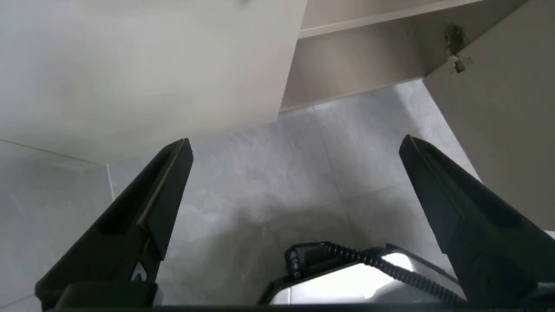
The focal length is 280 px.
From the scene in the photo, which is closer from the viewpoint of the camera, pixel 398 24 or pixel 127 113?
pixel 127 113

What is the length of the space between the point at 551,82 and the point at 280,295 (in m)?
0.576

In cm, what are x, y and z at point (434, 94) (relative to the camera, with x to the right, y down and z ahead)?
(38.9, -16.2, 69.5)

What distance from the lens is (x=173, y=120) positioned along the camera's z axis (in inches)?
19.84

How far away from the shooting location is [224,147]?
0.741 meters

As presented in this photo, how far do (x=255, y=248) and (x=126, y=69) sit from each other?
0.532 meters

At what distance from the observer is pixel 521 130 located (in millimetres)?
539

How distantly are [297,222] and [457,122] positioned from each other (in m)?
0.457

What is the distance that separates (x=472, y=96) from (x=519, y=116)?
0.323 ft

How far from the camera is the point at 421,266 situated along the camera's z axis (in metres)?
0.510

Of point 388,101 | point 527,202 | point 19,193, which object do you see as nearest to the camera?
point 19,193

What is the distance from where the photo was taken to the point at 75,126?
0.412m

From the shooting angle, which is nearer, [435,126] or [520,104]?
[520,104]

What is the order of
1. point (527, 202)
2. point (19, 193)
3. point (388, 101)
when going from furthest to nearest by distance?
point (388, 101)
point (527, 202)
point (19, 193)

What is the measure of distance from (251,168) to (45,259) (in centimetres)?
44.4

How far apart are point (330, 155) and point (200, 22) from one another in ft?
1.861

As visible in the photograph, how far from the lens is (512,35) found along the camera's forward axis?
489 millimetres

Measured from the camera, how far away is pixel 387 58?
27.54 inches

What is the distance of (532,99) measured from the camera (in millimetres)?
501

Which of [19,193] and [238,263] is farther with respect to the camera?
[238,263]

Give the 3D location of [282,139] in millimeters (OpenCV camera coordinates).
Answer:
(15, -53, 763)

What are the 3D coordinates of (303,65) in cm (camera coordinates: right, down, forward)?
(6.4, -22.4, 67.1)

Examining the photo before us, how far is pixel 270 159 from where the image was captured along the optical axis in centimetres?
75.1
